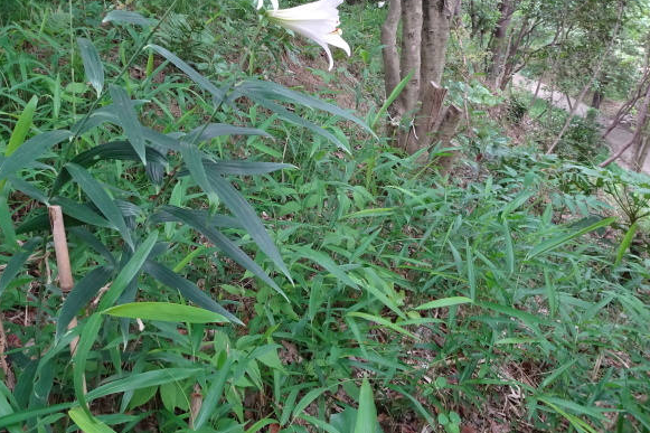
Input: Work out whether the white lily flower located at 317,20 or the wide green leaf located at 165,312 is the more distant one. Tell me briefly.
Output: I think the white lily flower.
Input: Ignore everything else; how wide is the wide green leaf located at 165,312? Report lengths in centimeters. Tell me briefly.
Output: My estimate is 2 cm.
